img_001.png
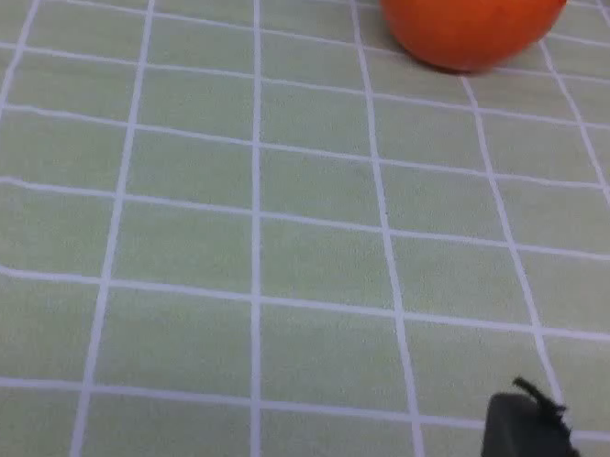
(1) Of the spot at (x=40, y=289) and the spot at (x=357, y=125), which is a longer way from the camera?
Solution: The spot at (x=357, y=125).
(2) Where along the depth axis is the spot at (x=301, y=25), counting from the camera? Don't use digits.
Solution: Three hundred seventy-seven millimetres.
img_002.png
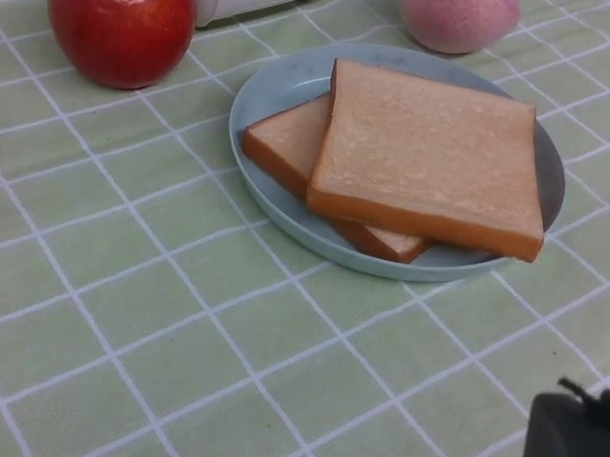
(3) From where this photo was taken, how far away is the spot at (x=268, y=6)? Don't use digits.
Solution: Five hundred thirty-two millimetres.
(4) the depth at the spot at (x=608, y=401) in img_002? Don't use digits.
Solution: One hundred twelve millimetres.
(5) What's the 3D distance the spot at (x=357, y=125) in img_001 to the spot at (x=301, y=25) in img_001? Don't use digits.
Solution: Seventy-two millimetres.
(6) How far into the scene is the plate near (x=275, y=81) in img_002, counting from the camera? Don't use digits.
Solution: Four hundred eighty-seven millimetres.
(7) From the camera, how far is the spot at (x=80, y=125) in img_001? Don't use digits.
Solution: Two hundred ninety-five millimetres.
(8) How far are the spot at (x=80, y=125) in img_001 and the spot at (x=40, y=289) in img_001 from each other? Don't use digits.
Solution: Seventy-eight millimetres.
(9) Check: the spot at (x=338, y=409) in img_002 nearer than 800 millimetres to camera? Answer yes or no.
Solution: Yes.
